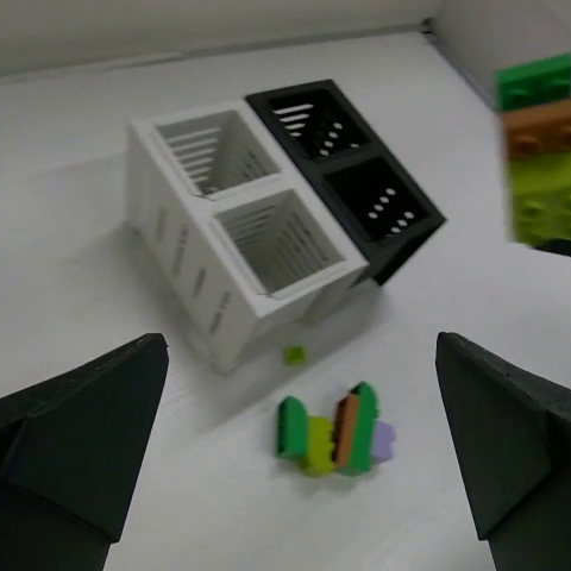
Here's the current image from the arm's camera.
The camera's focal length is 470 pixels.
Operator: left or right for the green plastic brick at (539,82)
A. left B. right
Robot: B. right
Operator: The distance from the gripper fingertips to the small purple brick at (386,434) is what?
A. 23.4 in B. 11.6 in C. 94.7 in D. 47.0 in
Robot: B. 11.6 in
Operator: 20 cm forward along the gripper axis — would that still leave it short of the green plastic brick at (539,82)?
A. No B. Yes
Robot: A. No
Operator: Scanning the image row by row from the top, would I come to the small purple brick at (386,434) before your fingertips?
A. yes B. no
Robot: B. no
